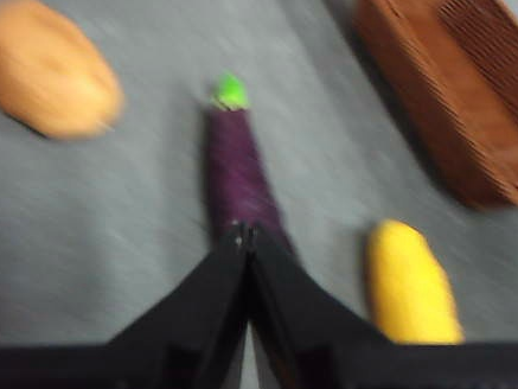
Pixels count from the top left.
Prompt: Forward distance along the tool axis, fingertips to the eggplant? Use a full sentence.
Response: Moving straight along its axis, the tool tip reaches the level of the eggplant after 16.7 centimeters.

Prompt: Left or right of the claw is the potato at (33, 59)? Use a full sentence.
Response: Relative to the gripper, the potato at (33, 59) is on the left.

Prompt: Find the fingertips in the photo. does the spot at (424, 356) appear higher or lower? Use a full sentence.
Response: In the photo, the spot at (424, 356) appears lower than the fingertips.

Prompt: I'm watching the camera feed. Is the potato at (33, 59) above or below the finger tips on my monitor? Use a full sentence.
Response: In the frame, the potato at (33, 59) is above the finger tips.

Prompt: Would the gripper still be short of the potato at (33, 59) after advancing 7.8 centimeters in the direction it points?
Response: Yes

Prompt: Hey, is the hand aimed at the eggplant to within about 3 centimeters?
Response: No

